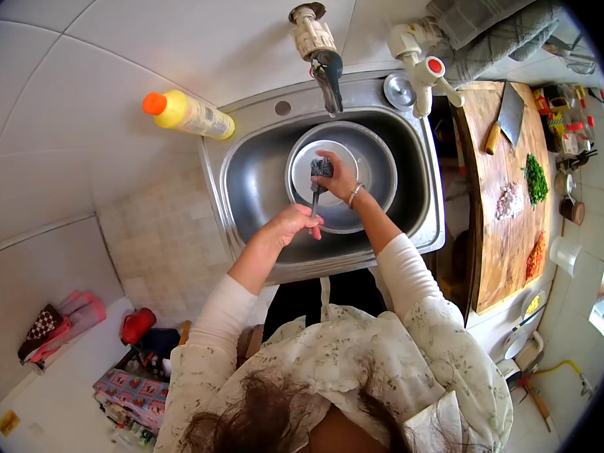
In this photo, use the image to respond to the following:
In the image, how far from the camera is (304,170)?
1.726 feet

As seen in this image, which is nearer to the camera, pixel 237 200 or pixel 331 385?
pixel 331 385

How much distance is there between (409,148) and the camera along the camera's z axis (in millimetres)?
443

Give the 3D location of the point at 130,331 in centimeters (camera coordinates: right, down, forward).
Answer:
(-113.4, 71.9, 113.0)

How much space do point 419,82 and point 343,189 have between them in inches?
10.70

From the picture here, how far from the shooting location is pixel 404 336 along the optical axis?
0.244 metres

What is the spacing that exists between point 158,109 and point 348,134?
16.18 inches

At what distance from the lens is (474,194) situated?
49.6cm

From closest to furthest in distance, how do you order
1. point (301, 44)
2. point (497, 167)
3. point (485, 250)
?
point (301, 44) < point (497, 167) < point (485, 250)

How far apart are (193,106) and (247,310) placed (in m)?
0.331

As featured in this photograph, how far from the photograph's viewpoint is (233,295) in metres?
0.353

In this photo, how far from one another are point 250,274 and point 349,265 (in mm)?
225

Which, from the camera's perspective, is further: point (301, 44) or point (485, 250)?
point (485, 250)

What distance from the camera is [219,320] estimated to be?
1.094ft

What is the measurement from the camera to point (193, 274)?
55.45 inches

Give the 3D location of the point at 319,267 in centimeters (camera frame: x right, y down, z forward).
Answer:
(4.0, 9.0, 50.5)

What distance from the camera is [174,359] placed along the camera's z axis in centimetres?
25.4

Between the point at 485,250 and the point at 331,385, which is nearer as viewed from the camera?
the point at 331,385

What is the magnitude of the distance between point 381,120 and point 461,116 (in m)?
0.241

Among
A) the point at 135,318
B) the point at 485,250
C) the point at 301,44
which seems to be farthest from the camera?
the point at 135,318

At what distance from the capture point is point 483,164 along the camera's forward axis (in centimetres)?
44.7

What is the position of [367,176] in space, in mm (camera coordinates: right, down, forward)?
(165, -125, 561)

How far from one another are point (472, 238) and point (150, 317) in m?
1.955
